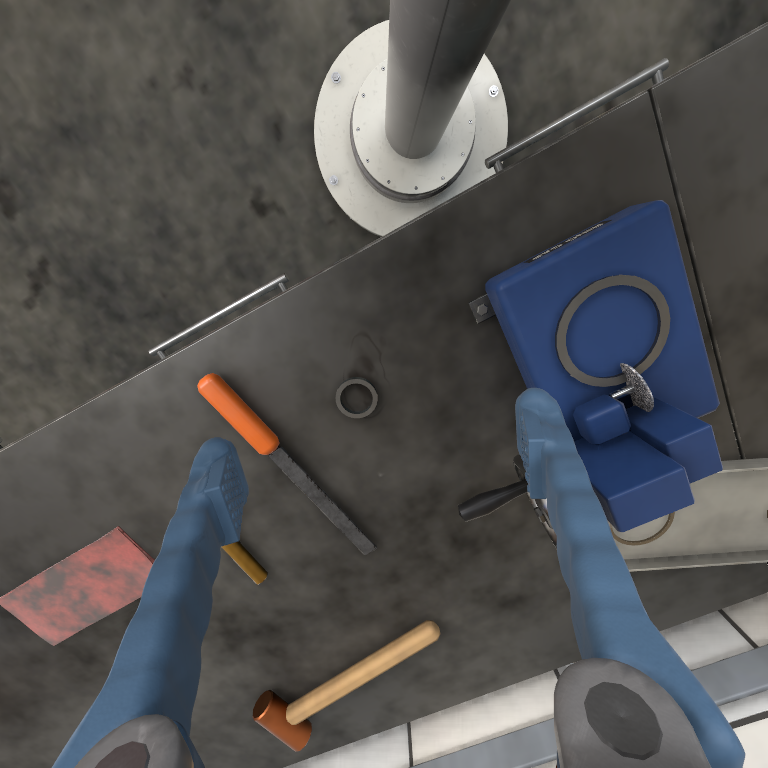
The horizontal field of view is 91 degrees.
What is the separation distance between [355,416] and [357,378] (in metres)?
0.044

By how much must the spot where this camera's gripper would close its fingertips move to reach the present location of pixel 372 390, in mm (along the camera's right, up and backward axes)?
(-10, 20, -237)

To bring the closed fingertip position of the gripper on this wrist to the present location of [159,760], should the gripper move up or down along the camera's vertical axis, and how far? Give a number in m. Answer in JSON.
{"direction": "down", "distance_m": 0.031}

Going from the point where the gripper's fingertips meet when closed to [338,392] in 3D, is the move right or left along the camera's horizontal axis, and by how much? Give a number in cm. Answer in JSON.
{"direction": "left", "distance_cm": 4.7}

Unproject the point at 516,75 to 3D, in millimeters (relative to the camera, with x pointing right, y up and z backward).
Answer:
(368, 856, -1049)

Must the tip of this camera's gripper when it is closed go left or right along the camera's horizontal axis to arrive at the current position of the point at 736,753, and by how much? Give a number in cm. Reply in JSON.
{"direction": "right", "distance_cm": 5.2}

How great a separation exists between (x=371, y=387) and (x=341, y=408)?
0.041 metres

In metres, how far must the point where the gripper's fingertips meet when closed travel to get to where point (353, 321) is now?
0.242

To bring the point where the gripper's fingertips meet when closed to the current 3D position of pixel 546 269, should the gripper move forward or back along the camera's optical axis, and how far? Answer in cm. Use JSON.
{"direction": "forward", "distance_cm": 16.0}

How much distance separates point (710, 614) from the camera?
1.779 ft

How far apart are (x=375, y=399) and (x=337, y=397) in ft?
0.137

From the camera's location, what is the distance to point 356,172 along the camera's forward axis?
3.534ft

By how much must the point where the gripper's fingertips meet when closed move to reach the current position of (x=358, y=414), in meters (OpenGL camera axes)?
(-0.025, -0.007, -0.246)

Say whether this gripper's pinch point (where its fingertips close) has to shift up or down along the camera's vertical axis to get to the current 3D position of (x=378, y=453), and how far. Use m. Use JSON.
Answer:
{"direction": "down", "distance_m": 0.055}

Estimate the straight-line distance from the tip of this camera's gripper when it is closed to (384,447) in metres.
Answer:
0.272

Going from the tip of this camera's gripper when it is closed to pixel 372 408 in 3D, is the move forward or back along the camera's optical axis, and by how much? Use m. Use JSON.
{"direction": "forward", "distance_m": 0.244}

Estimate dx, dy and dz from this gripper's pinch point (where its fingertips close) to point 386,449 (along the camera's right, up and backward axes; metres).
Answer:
(0.006, -0.050, -0.268)

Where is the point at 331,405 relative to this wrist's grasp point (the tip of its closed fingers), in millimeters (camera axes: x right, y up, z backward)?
(-56, 3, -251)

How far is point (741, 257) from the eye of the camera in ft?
1.251

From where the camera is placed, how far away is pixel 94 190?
1124mm
